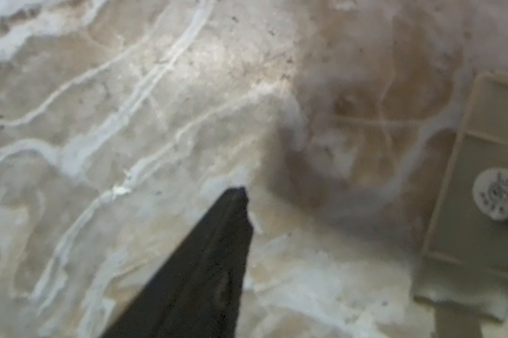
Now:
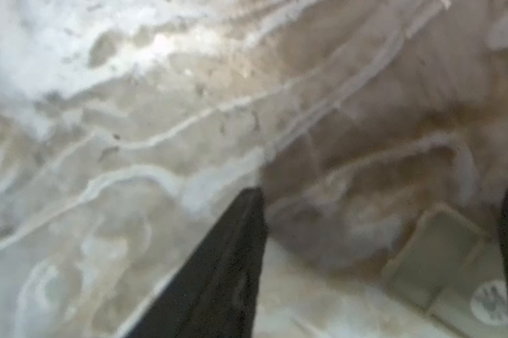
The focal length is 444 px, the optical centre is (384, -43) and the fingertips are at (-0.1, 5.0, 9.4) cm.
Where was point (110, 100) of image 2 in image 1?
out of view
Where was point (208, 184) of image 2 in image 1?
[79, 151]
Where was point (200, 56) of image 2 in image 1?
[50, 37]
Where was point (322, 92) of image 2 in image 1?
[155, 57]
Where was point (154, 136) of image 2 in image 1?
[28, 113]
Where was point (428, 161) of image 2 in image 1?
[260, 111]
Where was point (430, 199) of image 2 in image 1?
[269, 147]
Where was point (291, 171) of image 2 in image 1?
[144, 132]
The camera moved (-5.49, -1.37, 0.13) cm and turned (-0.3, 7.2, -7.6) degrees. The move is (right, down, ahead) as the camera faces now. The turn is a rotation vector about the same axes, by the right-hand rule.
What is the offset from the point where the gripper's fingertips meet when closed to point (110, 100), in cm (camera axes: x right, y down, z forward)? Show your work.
Same point in image 1: out of view, so can't triangulate
Depth ≈ 9.5 cm
Right of the camera ≈ -5.9 cm
Down from the camera ≈ 2.9 cm
Offset = (right, down, depth) − fingertips = (-5.9, 2.9, 9.5) − (-0.1, 5.0, 9.4) = (-5.8, -2.1, 0.1) cm
Would closing now pinch that exact spot? no
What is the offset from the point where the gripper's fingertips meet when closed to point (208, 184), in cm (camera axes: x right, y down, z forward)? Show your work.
Same point in image 1: (79, 151)
Lens distortion: small
Without the rotation = (79, 151) rotated by (0.3, -7.2, 7.6) degrees = (-37, 119)
Shift in x = -37 − 208 = -245 px
Pixels from centre = -37 − 384 = -421 px
Depth = (focal length × move right − pixels from centre × move ahead) ÷ shift = (444 × (-5.49) − (-421) × 0.13) ÷ (-245) = (-2437.56 − (-54.73)) ÷ (-245) = -2382.83 ÷ (-245) = 9.7 cm
Right of the camera ≈ -3.9 cm
Down from the camera ≈ 4.7 cm
Offset = (right, down, depth) − fingertips = (-3.9, 4.7, 9.7) − (-0.1, 5.0, 9.4) = (-3.8, -0.3, 0.3) cm
Would closing now pinch that exact spot? maybe
